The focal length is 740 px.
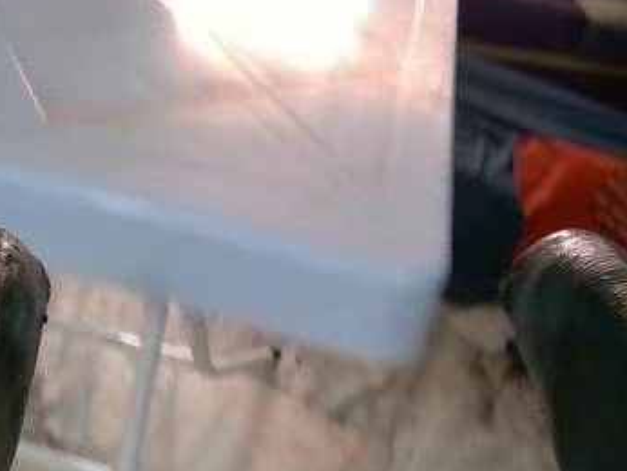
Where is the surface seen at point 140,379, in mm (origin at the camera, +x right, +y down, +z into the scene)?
(-194, 161, 803)

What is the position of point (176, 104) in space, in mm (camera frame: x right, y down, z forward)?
(-60, -57, 313)

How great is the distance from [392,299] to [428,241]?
1.10 inches

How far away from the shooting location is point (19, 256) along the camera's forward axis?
0.294 feet

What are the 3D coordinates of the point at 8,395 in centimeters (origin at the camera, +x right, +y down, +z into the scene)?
(-3.5, 1.8, 8.0)

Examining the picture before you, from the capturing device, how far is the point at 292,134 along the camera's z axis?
0.306 metres

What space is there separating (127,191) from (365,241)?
0.269ft

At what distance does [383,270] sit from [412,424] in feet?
3.340

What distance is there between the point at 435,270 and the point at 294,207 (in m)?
0.053

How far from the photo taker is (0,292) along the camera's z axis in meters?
0.081

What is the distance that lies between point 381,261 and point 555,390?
0.143m

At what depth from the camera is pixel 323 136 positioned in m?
0.309

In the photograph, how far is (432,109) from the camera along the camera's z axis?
355 millimetres

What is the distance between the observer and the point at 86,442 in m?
1.037

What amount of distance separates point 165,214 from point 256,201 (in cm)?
3.2

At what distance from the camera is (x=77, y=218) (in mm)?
244

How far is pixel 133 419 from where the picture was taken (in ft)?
2.649

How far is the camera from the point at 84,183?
0.802 feet
